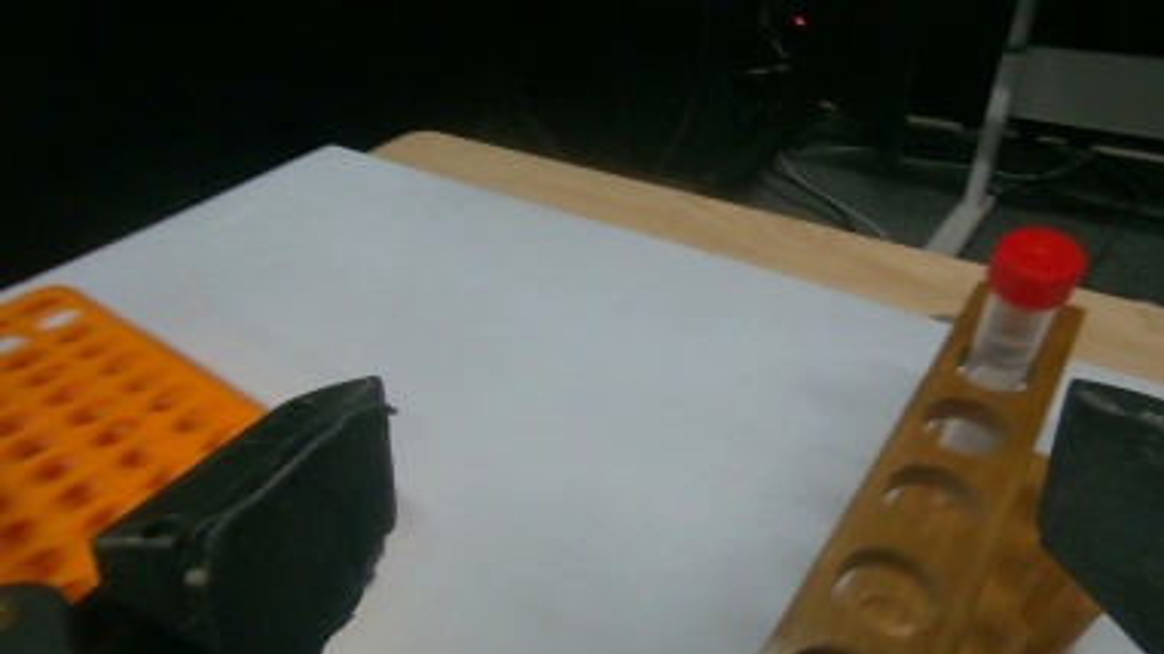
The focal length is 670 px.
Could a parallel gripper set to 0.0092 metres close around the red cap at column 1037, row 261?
no
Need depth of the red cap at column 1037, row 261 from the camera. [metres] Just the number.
0.167
